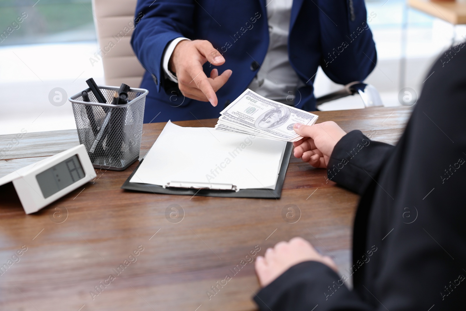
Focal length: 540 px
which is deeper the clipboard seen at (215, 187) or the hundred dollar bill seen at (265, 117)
The hundred dollar bill
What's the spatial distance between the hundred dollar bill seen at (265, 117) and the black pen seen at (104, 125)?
Roughly 257 millimeters
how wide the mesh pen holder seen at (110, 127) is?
Roughly 93 millimeters
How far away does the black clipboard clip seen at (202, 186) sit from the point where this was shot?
Roughly 722 millimeters
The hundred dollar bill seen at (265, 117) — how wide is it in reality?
Roughly 58 millimeters
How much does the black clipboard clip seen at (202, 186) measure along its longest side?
Roughly 100 millimeters
